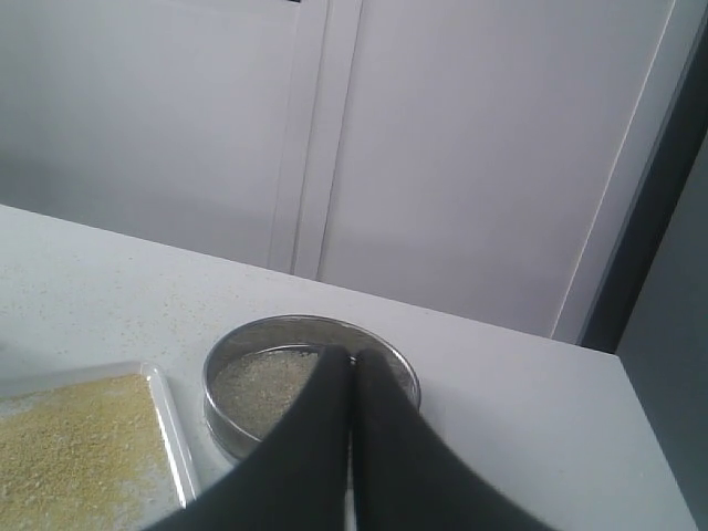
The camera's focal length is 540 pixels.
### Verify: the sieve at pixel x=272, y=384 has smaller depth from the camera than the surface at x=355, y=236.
Yes

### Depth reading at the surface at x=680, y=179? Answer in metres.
Approx. 0.900 m

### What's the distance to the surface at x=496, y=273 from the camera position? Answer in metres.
Approx. 1.066 m

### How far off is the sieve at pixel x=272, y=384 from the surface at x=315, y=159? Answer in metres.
Approx. 0.566 m

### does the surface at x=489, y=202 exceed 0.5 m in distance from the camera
Yes

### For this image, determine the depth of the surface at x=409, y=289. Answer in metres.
Approx. 1.115 m

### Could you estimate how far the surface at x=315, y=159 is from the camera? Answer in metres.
Approx. 1.042 m

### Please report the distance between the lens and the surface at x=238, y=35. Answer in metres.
Approx. 0.989 m

